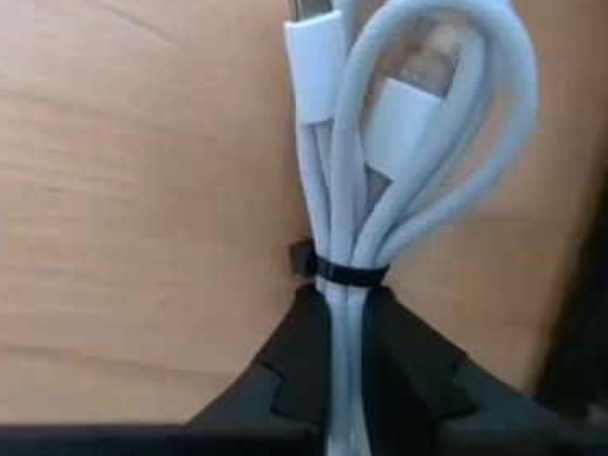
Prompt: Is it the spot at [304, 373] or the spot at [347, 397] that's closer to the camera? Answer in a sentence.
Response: The spot at [304, 373] is nearer.

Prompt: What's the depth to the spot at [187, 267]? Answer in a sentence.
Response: It's roughly 4.1 inches from the lens.

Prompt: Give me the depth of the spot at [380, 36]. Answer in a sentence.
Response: It's about 3.4 inches away.

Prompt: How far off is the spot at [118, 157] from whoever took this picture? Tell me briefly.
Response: Around 3.8 inches.

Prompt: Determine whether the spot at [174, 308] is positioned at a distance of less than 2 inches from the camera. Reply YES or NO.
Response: NO

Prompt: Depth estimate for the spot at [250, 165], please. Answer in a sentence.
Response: That's 4.0 inches.

